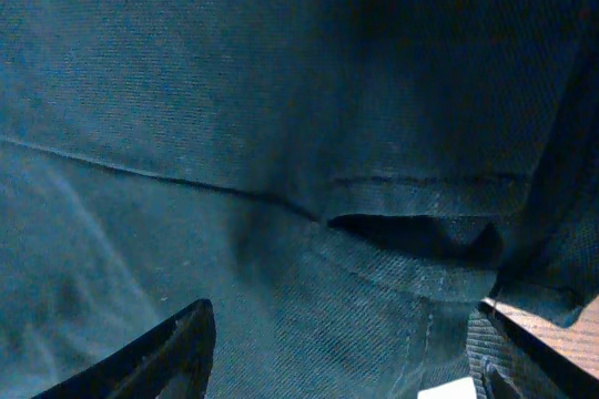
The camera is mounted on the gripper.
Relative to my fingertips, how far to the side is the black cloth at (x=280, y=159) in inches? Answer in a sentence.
It's 0.7 inches left.
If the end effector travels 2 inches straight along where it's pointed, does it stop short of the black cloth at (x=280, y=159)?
Nope
